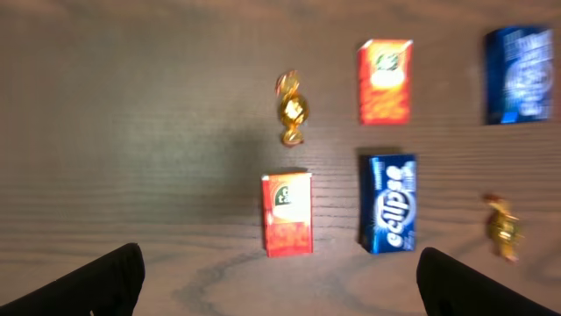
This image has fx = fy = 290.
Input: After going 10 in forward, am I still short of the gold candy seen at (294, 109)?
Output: no
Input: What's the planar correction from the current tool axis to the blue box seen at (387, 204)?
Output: Shift 3.0 in right and 1.9 in down.
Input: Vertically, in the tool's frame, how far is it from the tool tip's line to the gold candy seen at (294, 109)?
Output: Nudge it 0.4 in up.
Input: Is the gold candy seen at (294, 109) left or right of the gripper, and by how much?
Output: Approximately 0.2 in right.
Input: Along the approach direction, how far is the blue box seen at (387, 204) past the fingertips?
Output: Looks like 4.3 in.
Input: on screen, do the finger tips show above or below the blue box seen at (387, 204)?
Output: The finger tips appear below the blue box seen at (387, 204) in the photo.
